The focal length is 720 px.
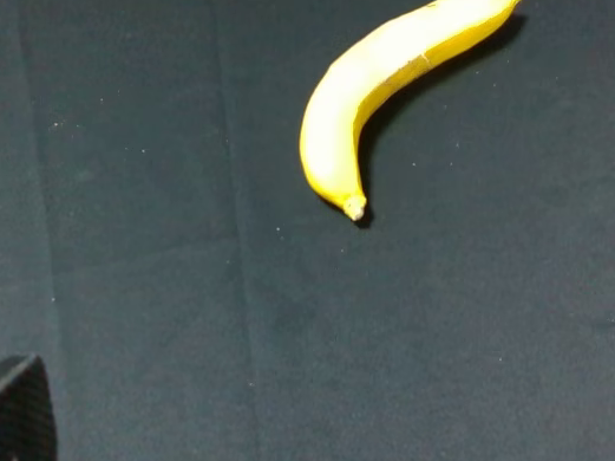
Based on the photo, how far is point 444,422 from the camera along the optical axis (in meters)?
0.354

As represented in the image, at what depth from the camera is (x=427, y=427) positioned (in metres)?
0.353

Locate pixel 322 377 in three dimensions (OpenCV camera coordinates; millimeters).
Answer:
(8, 75, 367)

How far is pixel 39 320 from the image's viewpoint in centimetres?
39.2

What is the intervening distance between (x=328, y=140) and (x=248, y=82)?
9.0cm

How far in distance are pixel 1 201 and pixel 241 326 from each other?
6.55 inches

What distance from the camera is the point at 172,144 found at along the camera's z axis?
439 millimetres

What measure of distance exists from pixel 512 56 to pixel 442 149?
0.277 feet

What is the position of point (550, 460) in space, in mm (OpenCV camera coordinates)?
(114, 108, 342)

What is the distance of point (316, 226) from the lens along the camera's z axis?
407 millimetres

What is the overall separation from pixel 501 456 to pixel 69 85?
339 millimetres

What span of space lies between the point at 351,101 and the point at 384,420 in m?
0.175

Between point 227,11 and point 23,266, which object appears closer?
point 23,266

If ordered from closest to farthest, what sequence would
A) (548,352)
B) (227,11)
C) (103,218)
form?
(548,352) → (103,218) → (227,11)

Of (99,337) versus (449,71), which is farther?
(449,71)

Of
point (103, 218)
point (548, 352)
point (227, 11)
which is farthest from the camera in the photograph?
point (227, 11)

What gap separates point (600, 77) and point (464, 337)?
0.628ft

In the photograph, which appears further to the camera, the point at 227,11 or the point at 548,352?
the point at 227,11

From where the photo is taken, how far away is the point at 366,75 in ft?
1.364

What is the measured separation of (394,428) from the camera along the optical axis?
354 mm

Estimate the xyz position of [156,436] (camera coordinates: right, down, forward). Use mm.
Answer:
(-75, 102, 361)

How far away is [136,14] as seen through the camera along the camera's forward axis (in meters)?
0.490

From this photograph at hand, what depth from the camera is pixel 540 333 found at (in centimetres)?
37.0
